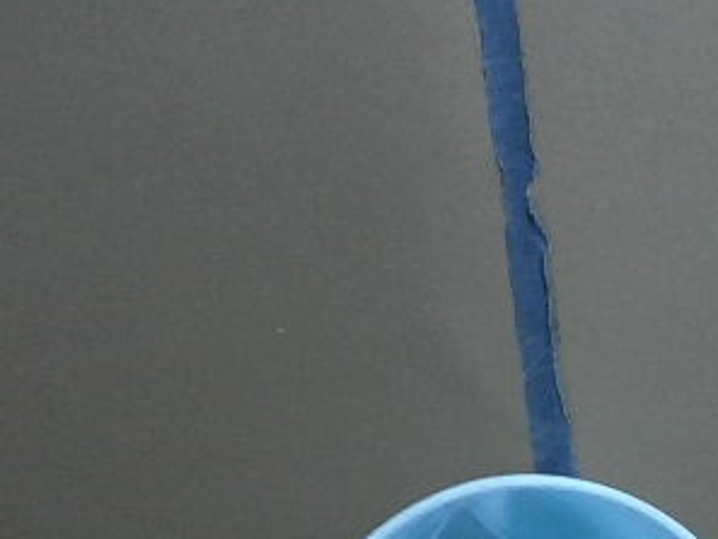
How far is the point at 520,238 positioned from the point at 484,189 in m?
0.014

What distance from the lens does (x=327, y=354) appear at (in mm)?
258

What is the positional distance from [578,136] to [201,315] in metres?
0.096

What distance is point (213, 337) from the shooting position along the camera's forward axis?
26.1 centimetres

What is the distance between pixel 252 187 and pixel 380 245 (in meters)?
0.033

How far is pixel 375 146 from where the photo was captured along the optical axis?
10.27 inches

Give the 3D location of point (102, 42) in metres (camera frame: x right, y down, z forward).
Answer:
(-0.059, -0.053, 0.269)

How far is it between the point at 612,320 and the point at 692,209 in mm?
32

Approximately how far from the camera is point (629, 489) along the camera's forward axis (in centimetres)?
25.0

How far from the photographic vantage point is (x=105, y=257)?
0.265 metres

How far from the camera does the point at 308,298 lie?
10.23 inches

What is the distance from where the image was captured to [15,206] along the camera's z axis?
268mm

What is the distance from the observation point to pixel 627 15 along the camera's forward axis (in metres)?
0.258

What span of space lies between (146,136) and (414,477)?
0.100m

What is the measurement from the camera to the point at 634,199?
254mm

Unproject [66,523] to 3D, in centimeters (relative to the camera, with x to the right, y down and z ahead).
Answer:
(-6.6, 5.8, 26.1)

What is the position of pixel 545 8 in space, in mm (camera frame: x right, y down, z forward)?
(43, -61, 259)

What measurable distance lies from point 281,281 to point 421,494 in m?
0.059
